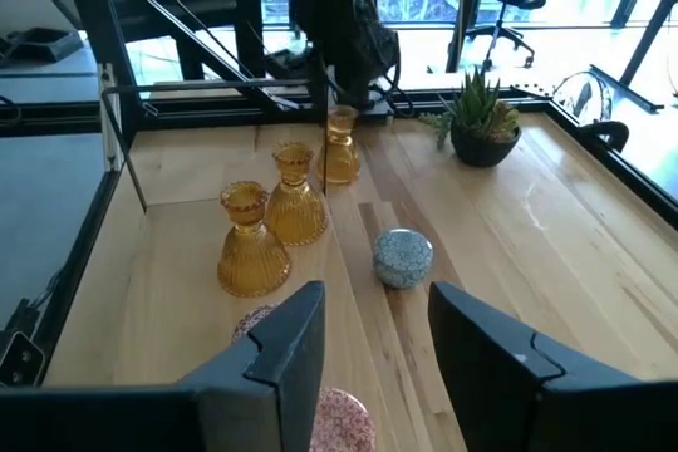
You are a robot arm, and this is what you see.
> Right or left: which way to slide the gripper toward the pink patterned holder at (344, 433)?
left
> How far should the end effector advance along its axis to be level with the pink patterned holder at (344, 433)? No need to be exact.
~4 in
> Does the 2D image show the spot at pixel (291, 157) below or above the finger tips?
above
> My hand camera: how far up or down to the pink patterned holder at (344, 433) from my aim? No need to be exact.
6 in down
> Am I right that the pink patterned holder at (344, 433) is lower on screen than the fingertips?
yes
